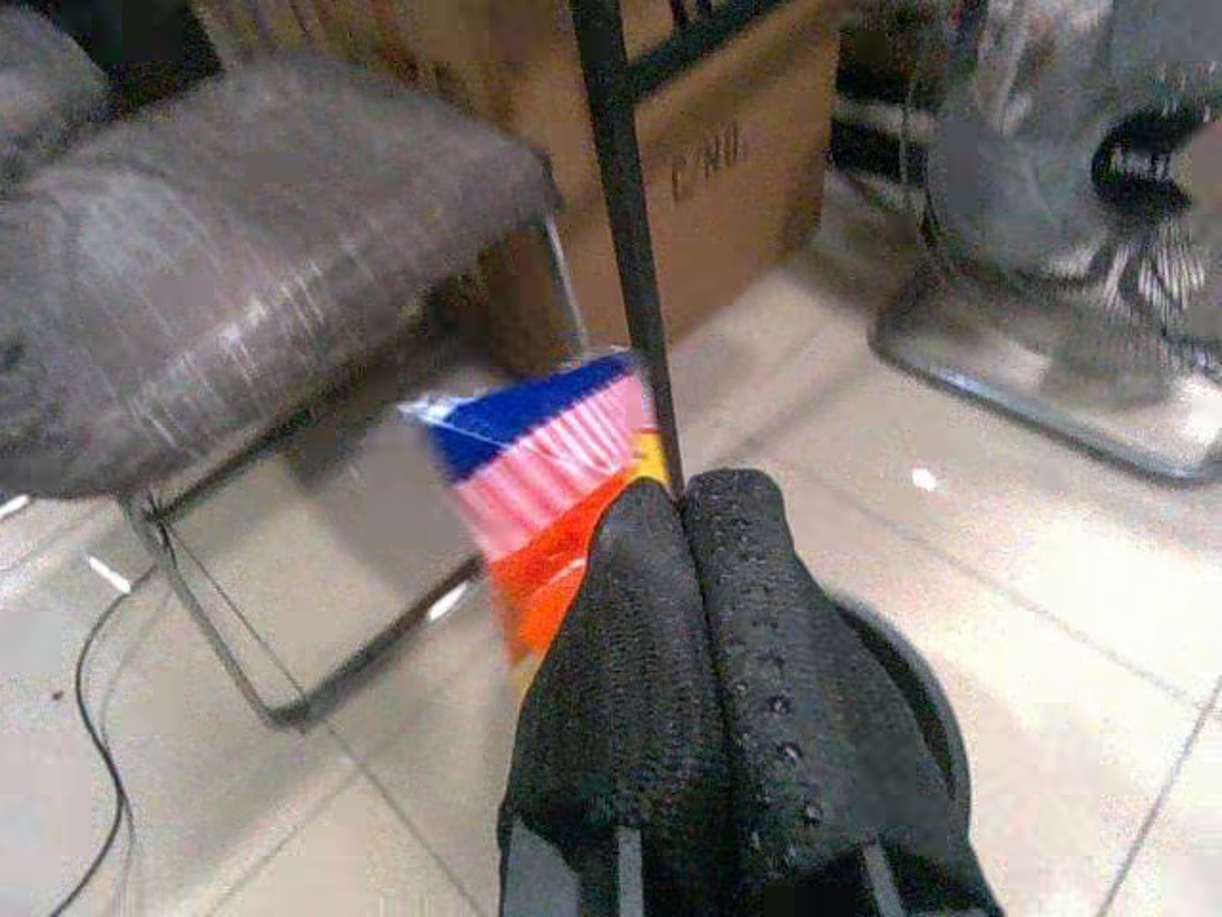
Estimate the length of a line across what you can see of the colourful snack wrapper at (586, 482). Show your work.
True size ≈ 3.4 cm
Endpoints: (471, 532), (661, 451)
Apparent size = sqrt((661 - 471)^2 + (532 - 451)^2) = 207 px
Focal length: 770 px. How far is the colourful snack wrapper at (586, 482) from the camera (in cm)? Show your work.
Depth = focal length * true size / apparent size = 770 * 3.4 / 207 = 12.6 cm
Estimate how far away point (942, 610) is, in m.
0.82
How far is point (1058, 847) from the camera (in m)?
0.67
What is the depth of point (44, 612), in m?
0.94
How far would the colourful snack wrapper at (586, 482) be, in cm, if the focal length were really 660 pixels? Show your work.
Depth = focal length * true size / apparent size = 660 * 3.4 / 207 = 10.8 cm
